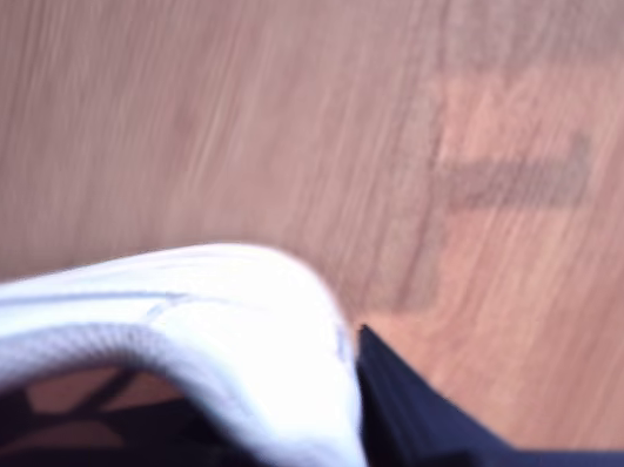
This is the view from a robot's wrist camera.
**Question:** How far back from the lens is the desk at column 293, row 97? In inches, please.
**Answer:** 6.6 in

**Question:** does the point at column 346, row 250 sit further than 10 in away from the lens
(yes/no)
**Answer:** No

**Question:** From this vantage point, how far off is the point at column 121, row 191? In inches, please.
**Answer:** 6.8 in

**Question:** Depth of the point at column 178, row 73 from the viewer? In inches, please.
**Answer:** 6.6 in

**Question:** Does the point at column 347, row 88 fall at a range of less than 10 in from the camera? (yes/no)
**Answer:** Yes

